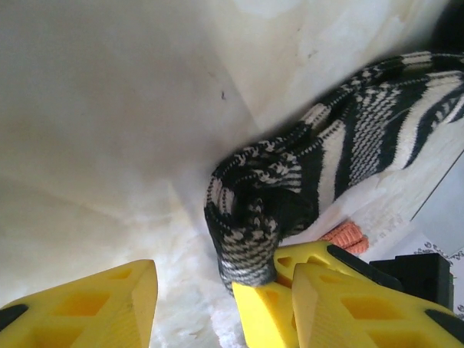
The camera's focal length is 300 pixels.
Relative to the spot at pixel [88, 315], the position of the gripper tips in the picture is higher.
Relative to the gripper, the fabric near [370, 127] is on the right.
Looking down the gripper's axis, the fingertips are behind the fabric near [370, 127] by 45 mm.
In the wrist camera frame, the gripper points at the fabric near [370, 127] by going up.
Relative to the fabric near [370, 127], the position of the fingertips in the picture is lower.
